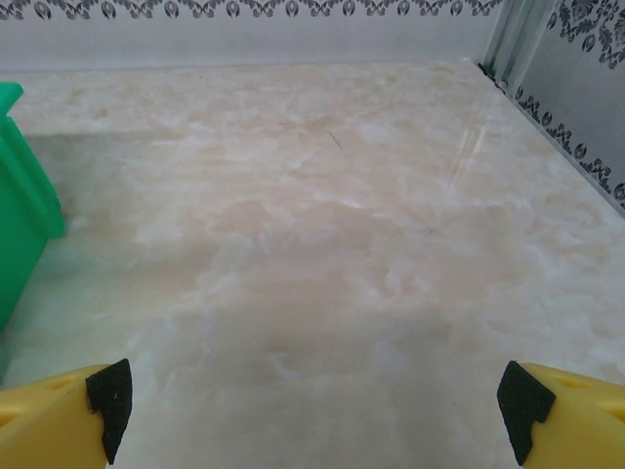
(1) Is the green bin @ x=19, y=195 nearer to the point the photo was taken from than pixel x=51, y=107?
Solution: yep
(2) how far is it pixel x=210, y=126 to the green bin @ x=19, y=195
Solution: approximately 15.5 cm
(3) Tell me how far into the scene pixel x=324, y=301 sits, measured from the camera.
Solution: approximately 20.5 cm
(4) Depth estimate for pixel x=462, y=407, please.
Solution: approximately 17.0 cm
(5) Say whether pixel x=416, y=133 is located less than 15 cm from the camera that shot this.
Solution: nope
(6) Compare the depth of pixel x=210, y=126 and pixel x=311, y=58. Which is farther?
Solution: pixel x=311, y=58
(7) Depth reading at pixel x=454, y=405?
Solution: approximately 17.1 cm
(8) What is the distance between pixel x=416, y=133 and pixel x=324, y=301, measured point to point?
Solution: approximately 18.6 cm
